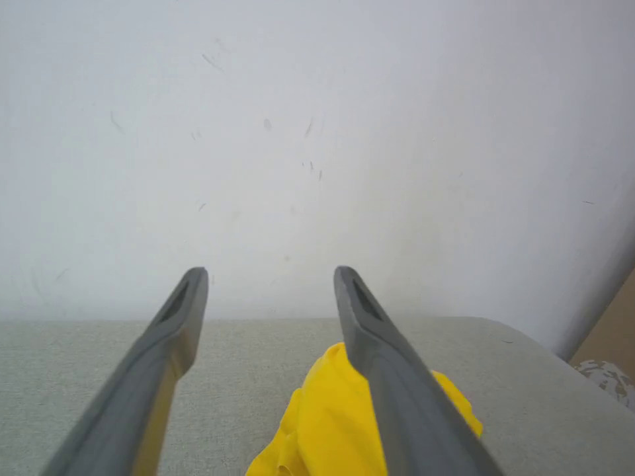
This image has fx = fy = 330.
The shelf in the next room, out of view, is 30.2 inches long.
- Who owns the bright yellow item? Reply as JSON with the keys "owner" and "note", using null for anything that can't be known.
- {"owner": null, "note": "The photo doesn't show who owns the yellow item."}
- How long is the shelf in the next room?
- 30.2 inches
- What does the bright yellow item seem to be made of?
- Fabric
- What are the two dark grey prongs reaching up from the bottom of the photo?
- Gripper fingers
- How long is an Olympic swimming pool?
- An Olympic swimming pool is 50 metres long.
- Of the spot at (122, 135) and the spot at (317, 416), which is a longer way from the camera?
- The spot at (122, 135) is further.
